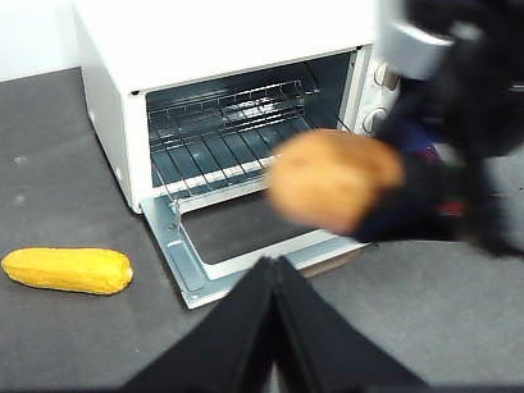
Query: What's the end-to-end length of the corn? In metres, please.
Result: The maximum extent of the corn is roughly 0.130m.
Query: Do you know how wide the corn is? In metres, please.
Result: To grasp the corn, the gripper must open about 0.042m.
